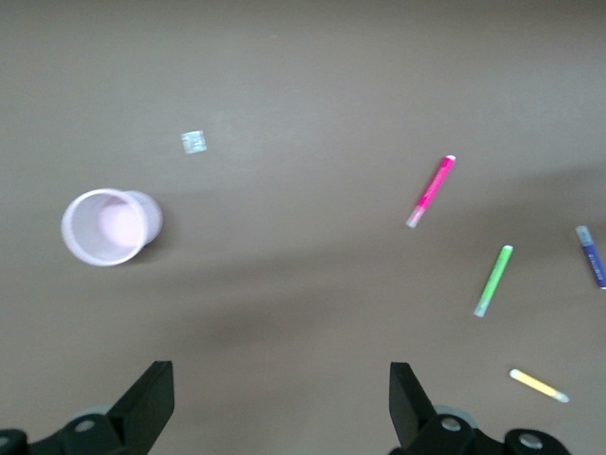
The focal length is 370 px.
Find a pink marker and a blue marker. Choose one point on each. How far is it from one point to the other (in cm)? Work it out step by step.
Pink marker: pixel (447, 165), depth ≈ 57.6 cm
Blue marker: pixel (583, 234), depth ≈ 64.0 cm
Difference across the image ≈ 28.8 cm
Depth difference = 64.0 - 57.6 = 6.4 cm
Total distance = √(difference across the image² + depth difference²) = √(28.8² + 6.4²) = 29.5 cm
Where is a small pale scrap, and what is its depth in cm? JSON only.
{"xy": [194, 142], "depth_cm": 51.4}
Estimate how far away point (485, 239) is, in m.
0.61
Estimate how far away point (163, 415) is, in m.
0.14
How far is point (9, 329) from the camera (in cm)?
51.1
